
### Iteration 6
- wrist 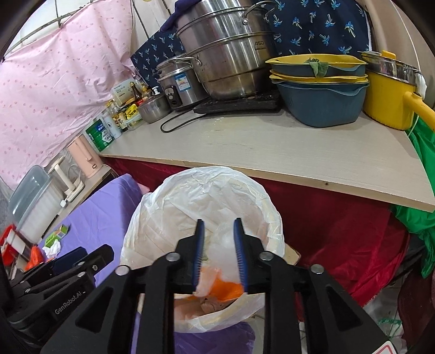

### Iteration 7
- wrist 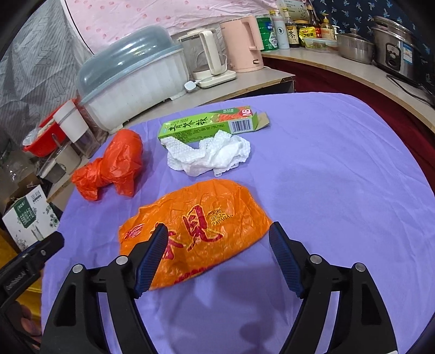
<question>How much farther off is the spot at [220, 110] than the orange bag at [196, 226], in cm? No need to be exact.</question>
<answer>I'd say 11cm.</answer>
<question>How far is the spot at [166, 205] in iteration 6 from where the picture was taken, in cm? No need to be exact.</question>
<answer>Roughly 30cm from the viewpoint.</answer>
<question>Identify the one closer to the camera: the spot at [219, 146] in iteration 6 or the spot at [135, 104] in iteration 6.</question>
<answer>Pretty sure it's the spot at [219, 146] in iteration 6.</answer>
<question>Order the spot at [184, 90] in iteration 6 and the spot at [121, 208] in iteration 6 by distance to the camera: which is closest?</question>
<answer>It looks like the spot at [121, 208] in iteration 6 is nearer.</answer>
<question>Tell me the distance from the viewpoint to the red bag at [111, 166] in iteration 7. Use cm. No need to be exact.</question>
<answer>I'd estimate 19cm.</answer>
